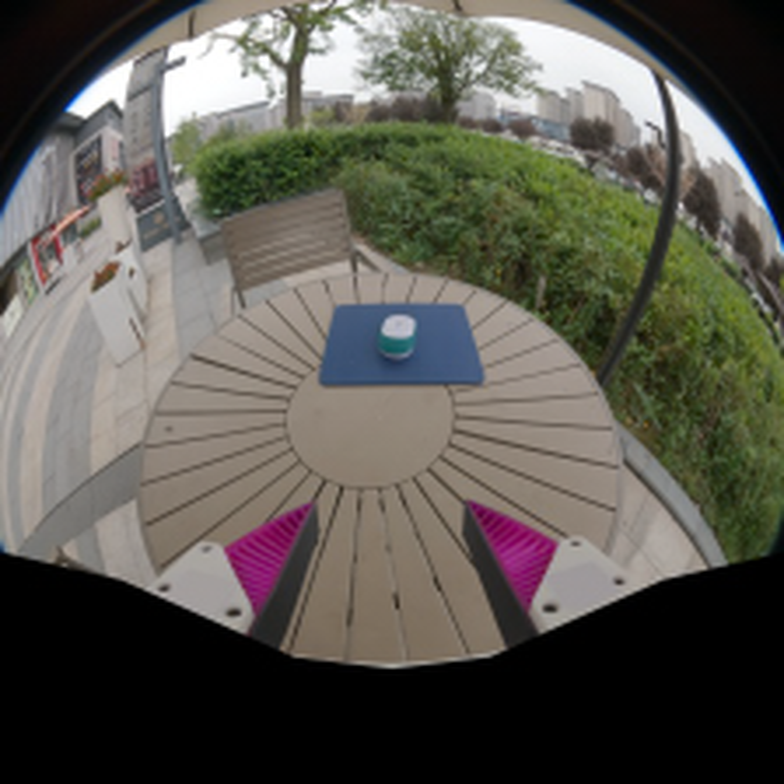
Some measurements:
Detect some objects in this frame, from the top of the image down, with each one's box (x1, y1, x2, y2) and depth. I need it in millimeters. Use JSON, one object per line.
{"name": "brown wooden chair", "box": [220, 189, 374, 308], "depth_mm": 929}
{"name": "blue mat", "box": [318, 304, 483, 385], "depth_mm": 500}
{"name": "teal and white container", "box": [378, 315, 416, 360], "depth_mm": 473}

